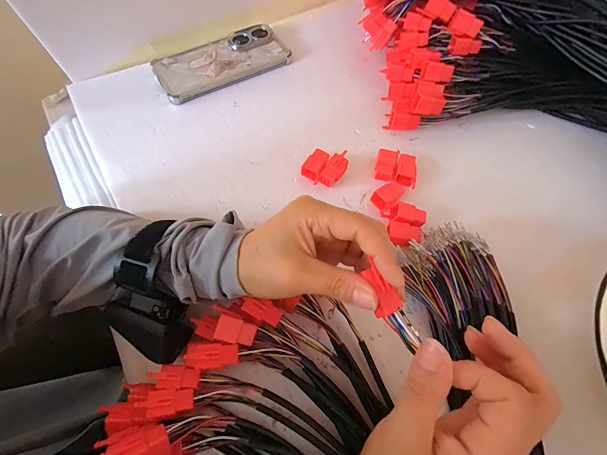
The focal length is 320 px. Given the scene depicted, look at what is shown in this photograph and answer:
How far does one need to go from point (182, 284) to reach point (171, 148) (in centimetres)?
19.0

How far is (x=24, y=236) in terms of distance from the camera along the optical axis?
260 millimetres

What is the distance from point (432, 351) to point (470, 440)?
0.044 meters

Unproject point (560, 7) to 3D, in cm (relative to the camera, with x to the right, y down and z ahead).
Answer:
(28.1, -24.0, 35.0)

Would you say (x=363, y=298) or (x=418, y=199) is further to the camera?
(x=418, y=199)

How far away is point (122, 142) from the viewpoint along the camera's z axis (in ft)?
1.168

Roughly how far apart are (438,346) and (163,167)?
0.309 metres

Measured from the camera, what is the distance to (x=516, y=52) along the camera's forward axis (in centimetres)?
37.4

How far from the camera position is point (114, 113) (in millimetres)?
377

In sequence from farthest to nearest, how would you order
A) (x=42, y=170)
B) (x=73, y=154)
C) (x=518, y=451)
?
(x=42, y=170)
(x=73, y=154)
(x=518, y=451)

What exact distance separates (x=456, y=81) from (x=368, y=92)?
10.1cm

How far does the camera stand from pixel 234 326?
0.794ft

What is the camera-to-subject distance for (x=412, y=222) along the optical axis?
304 mm

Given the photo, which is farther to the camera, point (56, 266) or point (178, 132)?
point (178, 132)

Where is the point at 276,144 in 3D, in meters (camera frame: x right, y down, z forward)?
(-0.030, -0.093, 0.360)

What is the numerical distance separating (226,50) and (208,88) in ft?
0.222

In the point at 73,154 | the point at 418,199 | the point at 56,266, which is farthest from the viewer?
the point at 73,154

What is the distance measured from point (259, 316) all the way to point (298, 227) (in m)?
0.084

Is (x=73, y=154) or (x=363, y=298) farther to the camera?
(x=73, y=154)

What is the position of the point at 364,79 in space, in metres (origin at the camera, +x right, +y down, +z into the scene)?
(0.080, -0.193, 0.417)

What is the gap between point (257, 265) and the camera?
210 millimetres

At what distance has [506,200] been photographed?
1.122 feet

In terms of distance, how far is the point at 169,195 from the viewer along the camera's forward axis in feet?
1.083
